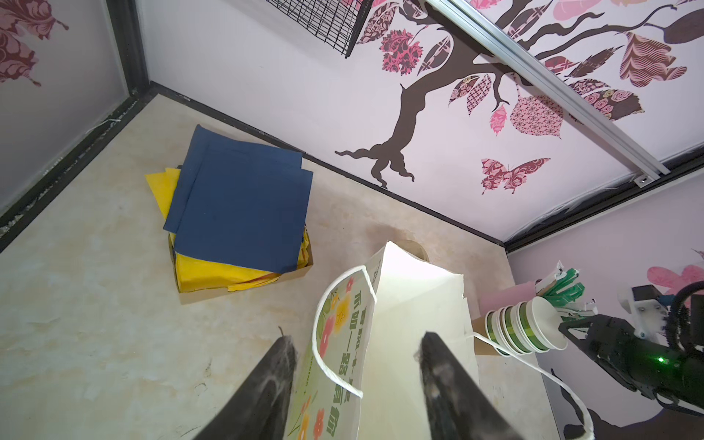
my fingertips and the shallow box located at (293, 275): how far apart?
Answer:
I estimate 387 mm.
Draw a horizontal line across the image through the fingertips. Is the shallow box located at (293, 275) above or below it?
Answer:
In the image, the shallow box located at (293, 275) is above the fingertips.
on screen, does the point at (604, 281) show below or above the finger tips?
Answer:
In the camera image, the point at (604, 281) is above the finger tips.
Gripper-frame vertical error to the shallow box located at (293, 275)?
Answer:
You'd move 220 mm down.
